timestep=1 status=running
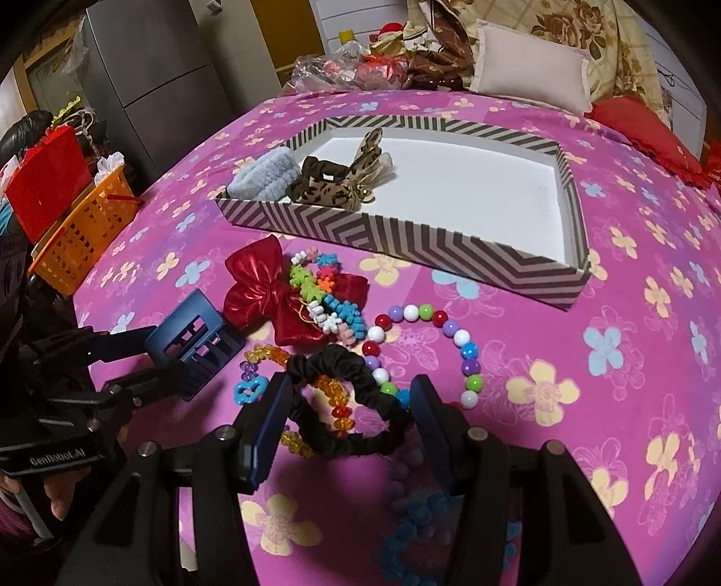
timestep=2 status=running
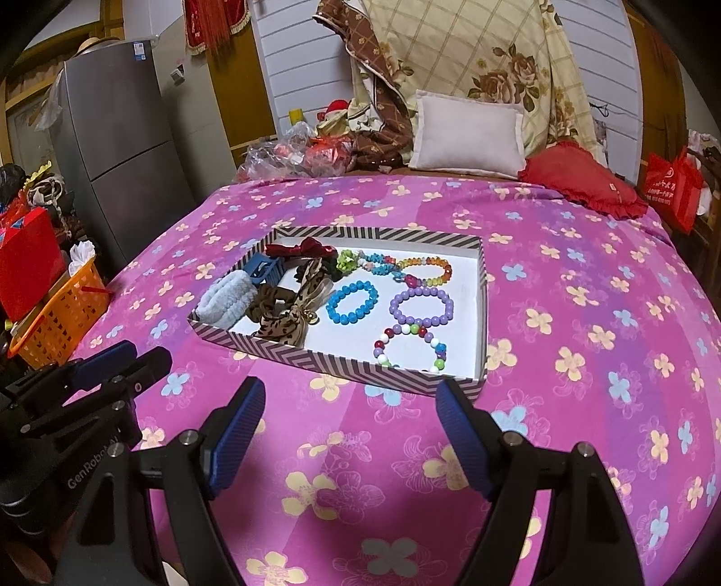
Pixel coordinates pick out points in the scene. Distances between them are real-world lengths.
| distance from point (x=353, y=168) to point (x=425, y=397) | 895 mm. |
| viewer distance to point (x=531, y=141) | 695 mm. |
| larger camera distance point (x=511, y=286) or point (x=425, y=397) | Point (x=511, y=286). |
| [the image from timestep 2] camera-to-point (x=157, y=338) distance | 339 mm. |
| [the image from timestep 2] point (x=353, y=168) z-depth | 902 mm. |
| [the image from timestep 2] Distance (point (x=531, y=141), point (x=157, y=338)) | 1201 mm. |
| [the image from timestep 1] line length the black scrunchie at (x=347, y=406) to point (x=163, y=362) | 124 mm. |
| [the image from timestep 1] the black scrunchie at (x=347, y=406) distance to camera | 140 mm. |
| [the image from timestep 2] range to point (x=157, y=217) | 1113 mm. |
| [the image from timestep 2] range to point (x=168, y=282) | 458 mm. |
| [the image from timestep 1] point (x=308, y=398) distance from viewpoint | 148 mm. |
